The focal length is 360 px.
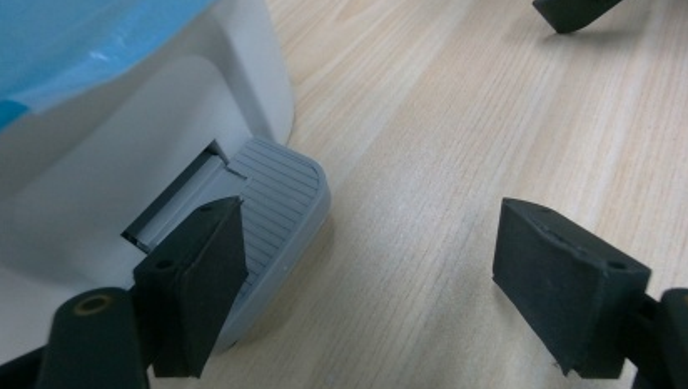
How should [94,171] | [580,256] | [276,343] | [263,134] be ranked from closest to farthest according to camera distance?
[580,256] < [94,171] < [276,343] < [263,134]

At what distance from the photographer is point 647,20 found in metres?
0.17

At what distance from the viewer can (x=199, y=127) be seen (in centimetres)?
11.5

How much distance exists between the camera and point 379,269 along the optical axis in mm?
121

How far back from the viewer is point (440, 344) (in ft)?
0.35

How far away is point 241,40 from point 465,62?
0.11 meters

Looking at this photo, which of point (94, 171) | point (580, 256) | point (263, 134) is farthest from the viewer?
point (263, 134)

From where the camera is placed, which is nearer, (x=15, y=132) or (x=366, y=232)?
(x=15, y=132)

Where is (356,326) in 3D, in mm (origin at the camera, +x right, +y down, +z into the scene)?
(4, 41, 112)

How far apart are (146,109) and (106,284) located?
2.03 inches

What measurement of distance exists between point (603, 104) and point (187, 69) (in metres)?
0.15

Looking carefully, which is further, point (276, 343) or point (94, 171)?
point (276, 343)

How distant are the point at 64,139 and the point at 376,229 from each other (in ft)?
0.30

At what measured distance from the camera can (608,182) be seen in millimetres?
125

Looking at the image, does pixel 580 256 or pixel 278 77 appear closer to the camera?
pixel 580 256

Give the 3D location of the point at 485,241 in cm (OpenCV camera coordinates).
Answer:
(4.7, 1.6, 12.1)

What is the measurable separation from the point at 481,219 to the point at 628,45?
0.373 feet

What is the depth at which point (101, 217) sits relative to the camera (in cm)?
9.6

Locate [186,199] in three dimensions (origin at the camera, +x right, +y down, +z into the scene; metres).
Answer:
(-0.047, 0.001, 0.108)

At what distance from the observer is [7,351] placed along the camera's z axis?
7.6 cm

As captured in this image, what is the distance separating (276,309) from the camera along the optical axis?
4.70 inches

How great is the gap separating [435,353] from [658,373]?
2.19 inches

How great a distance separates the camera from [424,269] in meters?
0.12
